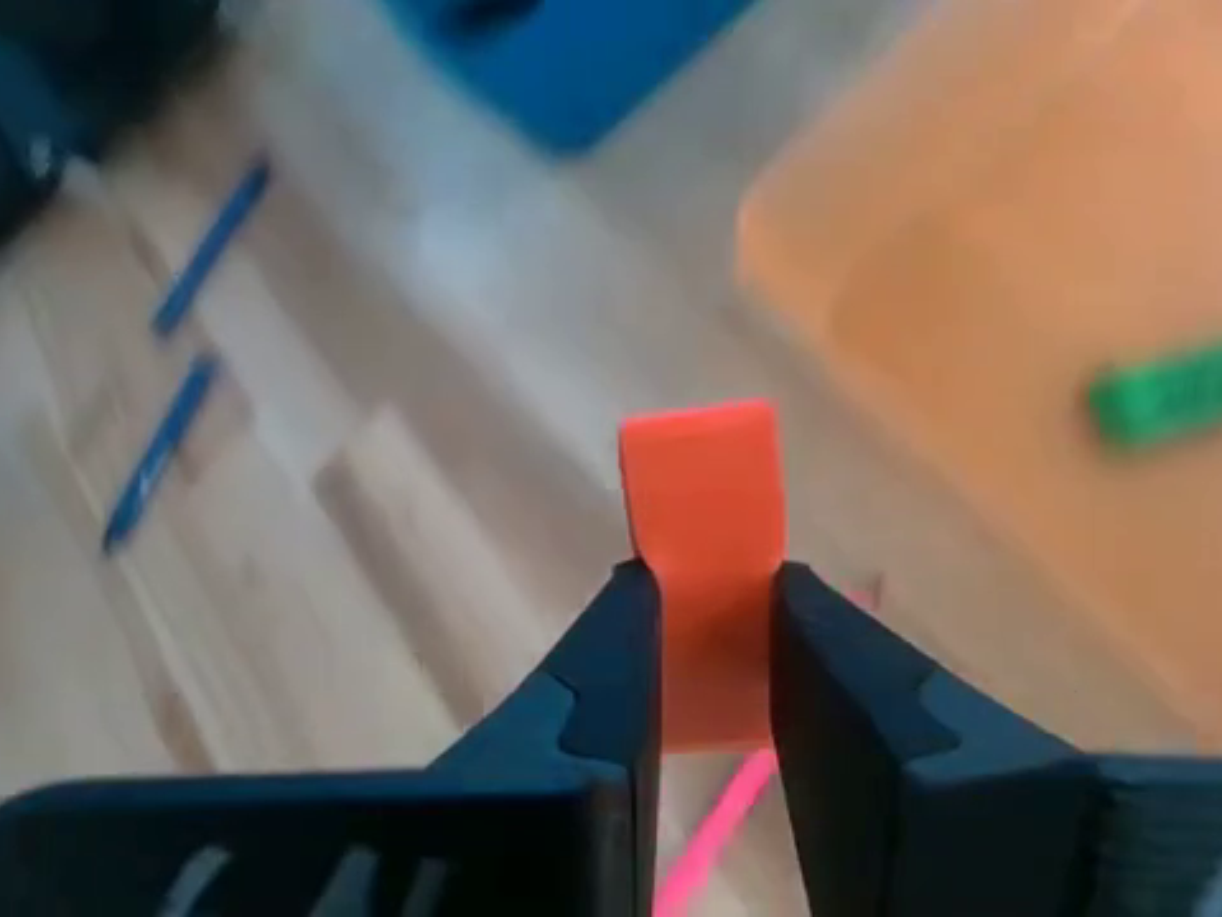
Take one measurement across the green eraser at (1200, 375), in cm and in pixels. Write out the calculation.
Real size ≈ 2.0 cm
Edge pixels: (1193, 349), (1214, 425)
Size in pixels = √((1214 - 1193)² + (425 - 349)²) = 79 px
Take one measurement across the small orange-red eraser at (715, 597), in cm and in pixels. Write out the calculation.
Real size ≈ 4.4 cm
Edge pixels: (694, 410), (733, 746)
Size in pixels = √((733 - 694)² + (746 - 410)²) = 338 px
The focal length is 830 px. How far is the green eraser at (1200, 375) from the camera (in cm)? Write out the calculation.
Distance from the camera = focal length · real size / size in pixels = 830 · 2.0 / 79 = 21.0 cm
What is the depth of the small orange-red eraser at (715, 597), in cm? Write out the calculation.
Distance from the camera = focal length · real size / size in pixels = 830 · 4.4 / 338 = 10.8 cm
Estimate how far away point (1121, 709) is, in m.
0.209
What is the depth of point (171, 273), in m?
0.358
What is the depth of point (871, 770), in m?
0.067
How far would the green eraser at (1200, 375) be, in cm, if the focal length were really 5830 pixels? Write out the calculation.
Distance from the camera = focal length · real size / size in pixels = 5830 · 2.0 / 79 = 147.6 cm
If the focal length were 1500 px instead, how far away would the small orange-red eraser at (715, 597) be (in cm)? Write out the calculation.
Distance from the camera = focal length · real size / size in pixels = 1500 · 4.4 / 338 = 19.5 cm
